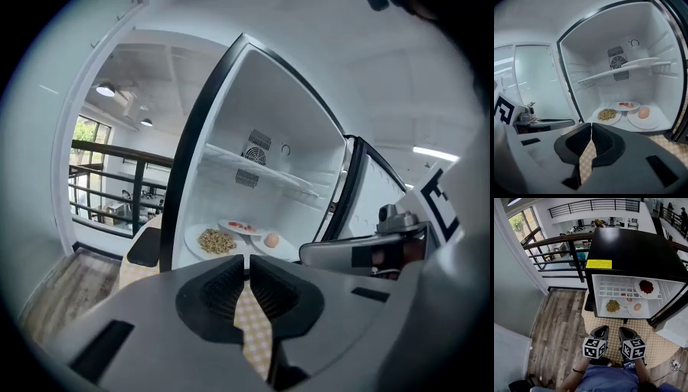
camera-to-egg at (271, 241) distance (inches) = 12.9
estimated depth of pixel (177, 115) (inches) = 132.2
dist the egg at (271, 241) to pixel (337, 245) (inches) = 10.2
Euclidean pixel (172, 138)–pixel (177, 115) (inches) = 34.8
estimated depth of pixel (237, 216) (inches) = 16.8
